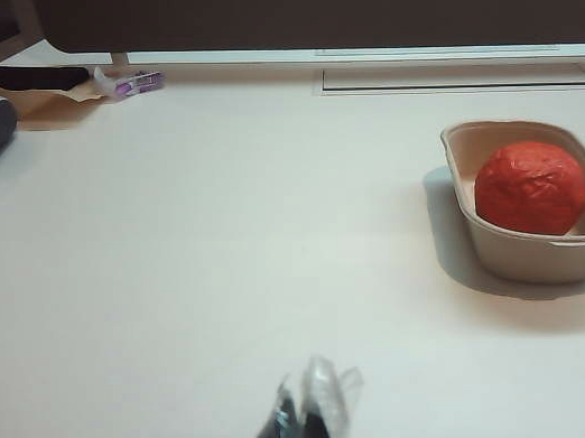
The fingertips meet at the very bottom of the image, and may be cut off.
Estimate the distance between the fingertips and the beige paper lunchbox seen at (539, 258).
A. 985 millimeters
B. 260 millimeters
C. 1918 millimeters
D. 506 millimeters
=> B
